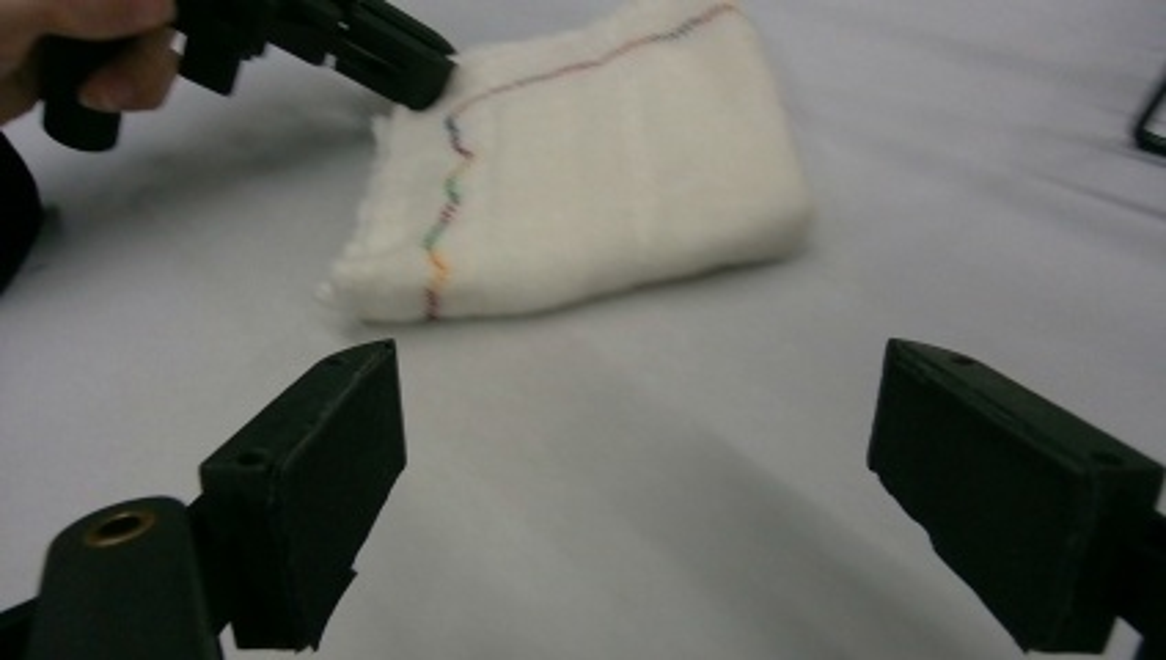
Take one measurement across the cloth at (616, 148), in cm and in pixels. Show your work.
Physical size ≈ 14.0 cm
Opposite edges: (364, 204), (781, 112)
Apparent size = √((781 − 364)² + (204 − 112)²) = 427 px
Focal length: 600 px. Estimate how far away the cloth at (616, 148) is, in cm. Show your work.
Depth = focal length × physical size ÷ apparent size = 600 × 14.0 ÷ 427 = 19.7 cm
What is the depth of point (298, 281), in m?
0.21
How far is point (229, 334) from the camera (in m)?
0.20
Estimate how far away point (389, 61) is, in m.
0.22
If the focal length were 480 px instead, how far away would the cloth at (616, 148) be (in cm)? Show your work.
Depth = focal length × physical size ÷ apparent size = 480 × 14.0 ÷ 427 = 15.7 cm
